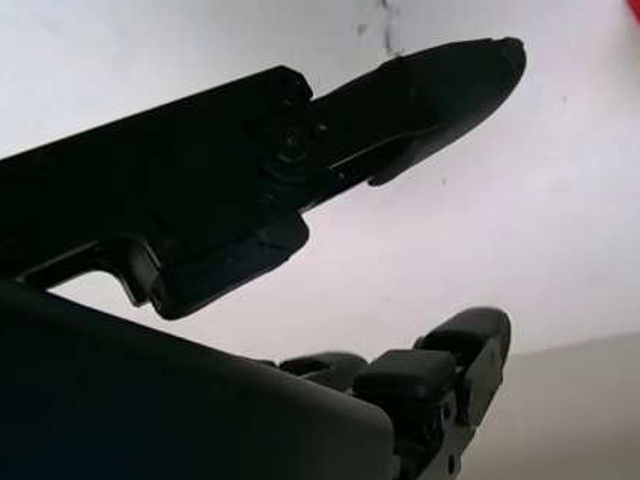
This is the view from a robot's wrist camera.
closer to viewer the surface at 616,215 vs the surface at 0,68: The surface at 0,68.
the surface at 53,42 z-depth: 280 millimetres.
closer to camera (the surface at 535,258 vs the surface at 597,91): The surface at 597,91.
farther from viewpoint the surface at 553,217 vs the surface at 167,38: The surface at 553,217.
